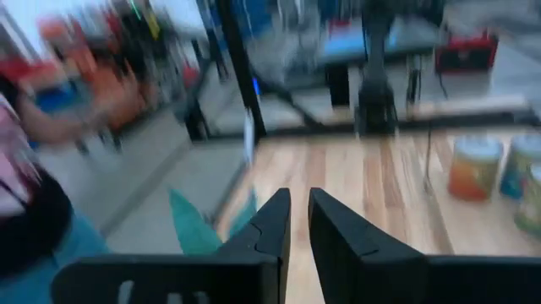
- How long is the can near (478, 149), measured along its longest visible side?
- I'd put the can near (478, 149) at 114 millimetres.
